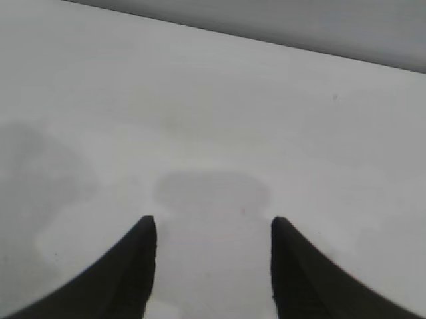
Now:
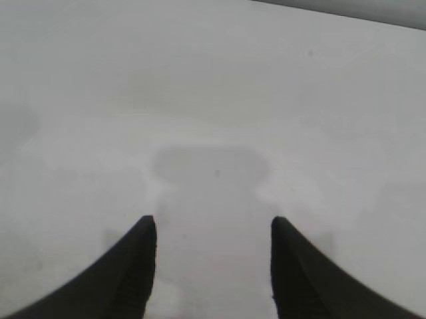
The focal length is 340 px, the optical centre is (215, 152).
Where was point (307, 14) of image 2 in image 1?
[332, 58]
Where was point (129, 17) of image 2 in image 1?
[161, 56]
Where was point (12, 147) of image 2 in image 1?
[41, 177]
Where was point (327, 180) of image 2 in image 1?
[353, 222]
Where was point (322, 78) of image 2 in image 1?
[347, 120]
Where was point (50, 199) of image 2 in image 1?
[76, 230]
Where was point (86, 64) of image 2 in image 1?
[118, 99]
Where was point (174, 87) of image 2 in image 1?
[201, 124]
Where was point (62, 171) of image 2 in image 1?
[89, 202]
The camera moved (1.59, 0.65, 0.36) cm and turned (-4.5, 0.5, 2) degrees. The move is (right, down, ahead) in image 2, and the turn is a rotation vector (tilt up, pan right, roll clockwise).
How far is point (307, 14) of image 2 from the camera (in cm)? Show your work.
Same point in image 1: (332, 58)
Lens distortion: small
Corrected for the turn = (332, 58) rotated by (4.5, -0.5, -2) degrees = (328, 25)
Parallax in x = 328 - 307 = 21 px
Pixels from centre = 328 - 215 = 113 px
Depth = (focal length * move right - pixels from centre * move ahead) / parallax = (340 * 1.59 - 113 * 0.36) / 21 = (540.6 - 40.68) / 21 = 499.92 / 21 = 23.8 cm
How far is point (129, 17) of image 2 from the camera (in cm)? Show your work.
Same point in image 1: (161, 56)
Lens distortion: small
Corrected for the turn = (161, 56) rotated by (4.5, -0.5, -2) degrees = (153, 28)
Parallax in x = 153 - 129 = 24 px
Pixels from centre = 153 - 215 = -62 px
Depth = (focal length * move right - pixels from centre * move ahead) / parallax = (340 * 1.59 - (-62) * 0.36) / 24 = (540.6 - (-22.32)) / 24 = 562.92 / 24 = 23.5 cm
